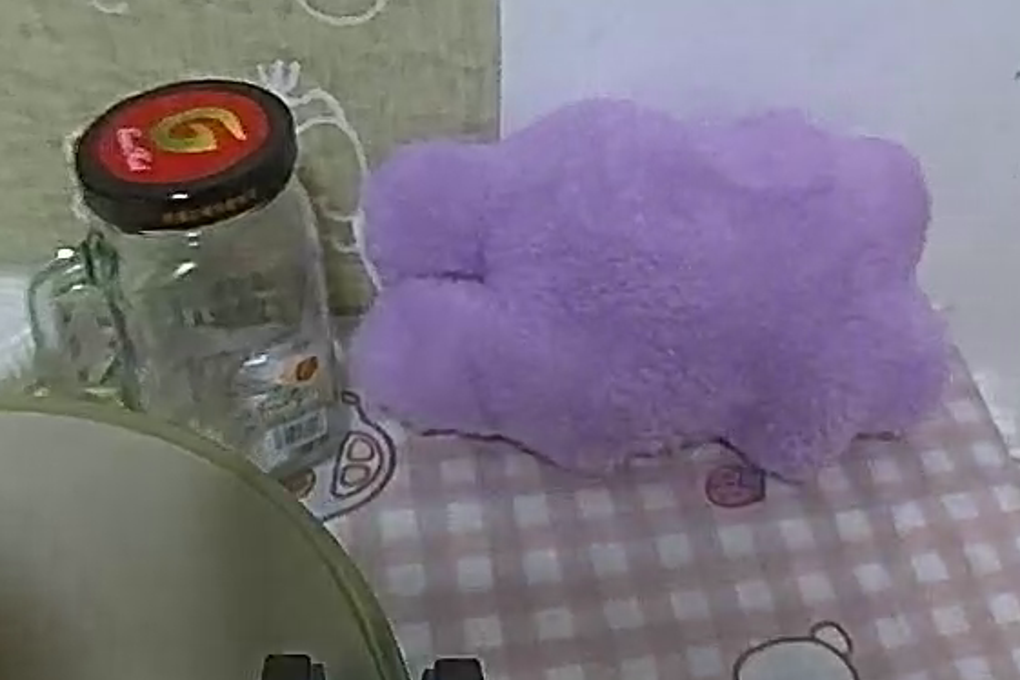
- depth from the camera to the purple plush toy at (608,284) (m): 0.379
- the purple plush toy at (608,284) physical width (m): 0.123
